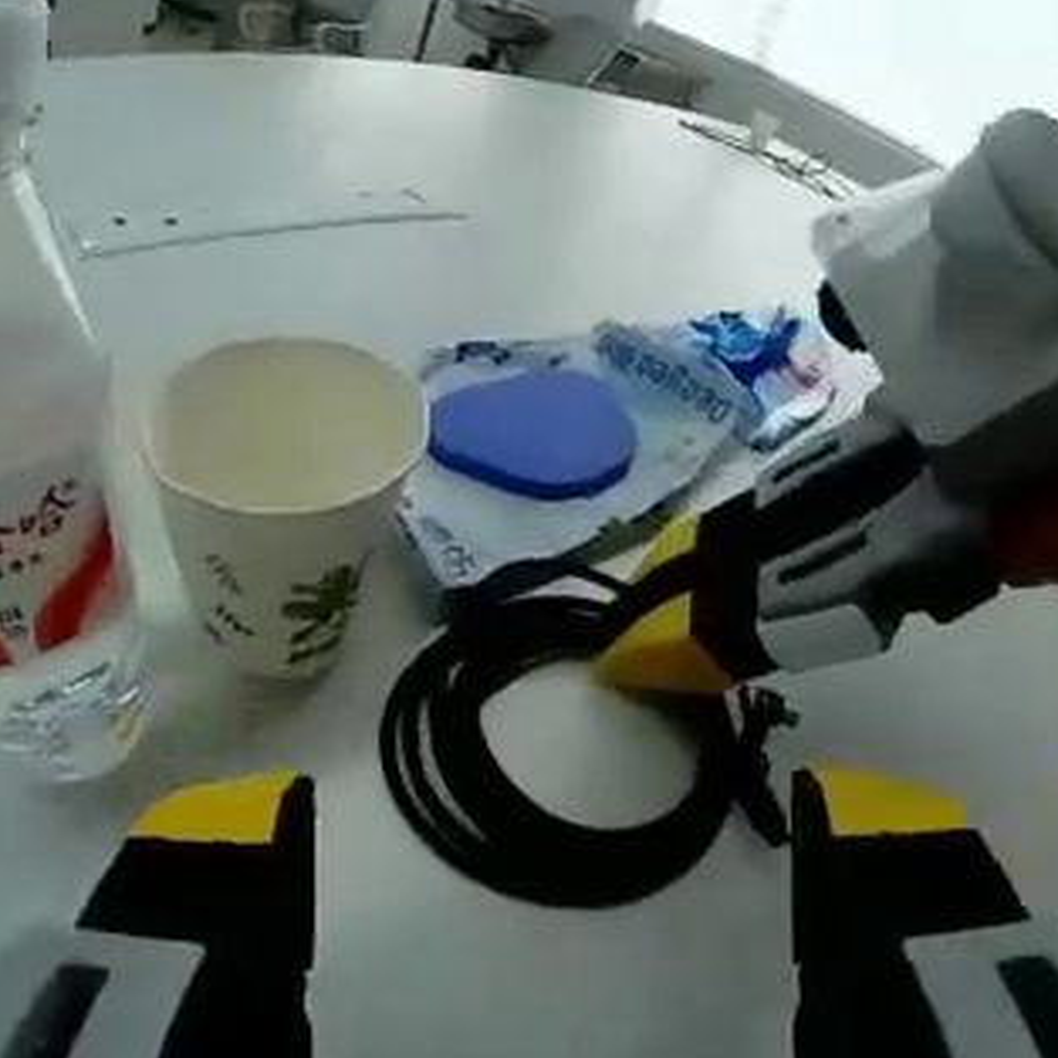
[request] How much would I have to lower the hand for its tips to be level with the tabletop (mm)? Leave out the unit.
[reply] 76
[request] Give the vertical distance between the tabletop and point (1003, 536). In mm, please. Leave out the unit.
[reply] 122
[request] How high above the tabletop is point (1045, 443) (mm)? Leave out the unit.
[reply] 147
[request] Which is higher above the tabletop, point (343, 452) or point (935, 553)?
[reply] point (935, 553)
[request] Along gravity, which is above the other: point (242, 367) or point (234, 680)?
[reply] point (242, 367)
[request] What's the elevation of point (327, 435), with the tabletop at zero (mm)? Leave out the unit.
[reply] 58
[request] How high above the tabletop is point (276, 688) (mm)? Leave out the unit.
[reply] 0
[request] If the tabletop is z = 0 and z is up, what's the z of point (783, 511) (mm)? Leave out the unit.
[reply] 70
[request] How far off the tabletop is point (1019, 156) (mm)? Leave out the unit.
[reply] 198
